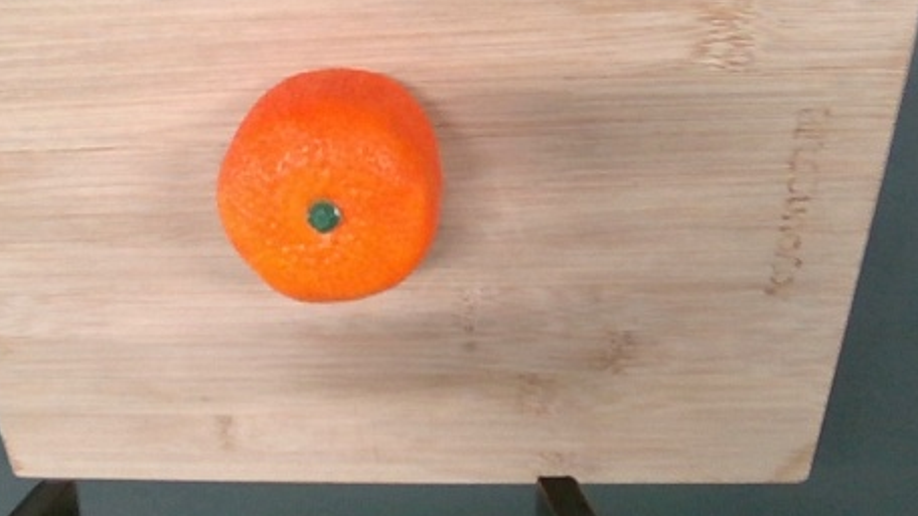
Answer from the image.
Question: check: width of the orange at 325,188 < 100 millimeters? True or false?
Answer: True.

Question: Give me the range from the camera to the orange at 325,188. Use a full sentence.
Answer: The orange at 325,188 has a depth from the camera of 8.3 inches.

